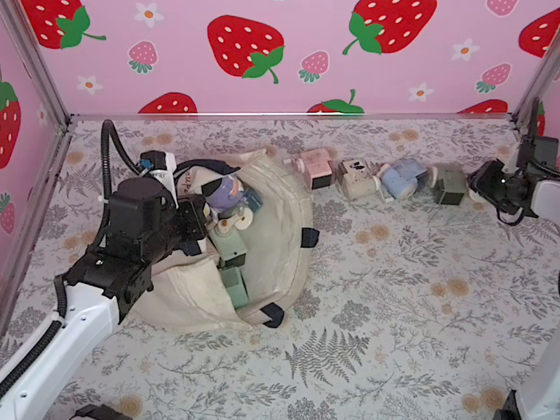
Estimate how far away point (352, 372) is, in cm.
84.5
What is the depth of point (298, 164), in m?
1.09
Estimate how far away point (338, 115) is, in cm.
127.0
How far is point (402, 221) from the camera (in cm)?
104.0
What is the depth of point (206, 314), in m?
0.78
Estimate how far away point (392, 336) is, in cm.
88.4
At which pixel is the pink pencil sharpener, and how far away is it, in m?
(317, 161), 1.076 m
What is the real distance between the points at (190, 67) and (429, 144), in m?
0.61
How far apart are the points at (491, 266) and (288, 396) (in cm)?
48.4
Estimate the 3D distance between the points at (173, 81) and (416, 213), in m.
0.65
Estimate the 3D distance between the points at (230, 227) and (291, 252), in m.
0.13
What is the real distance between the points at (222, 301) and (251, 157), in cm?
26.1
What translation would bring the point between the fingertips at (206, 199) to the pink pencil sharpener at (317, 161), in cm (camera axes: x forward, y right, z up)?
25.5, 21.6, 6.5
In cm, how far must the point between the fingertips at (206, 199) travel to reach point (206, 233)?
10.7
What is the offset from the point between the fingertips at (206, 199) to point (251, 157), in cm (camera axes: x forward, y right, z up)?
5.5, 7.5, 7.2
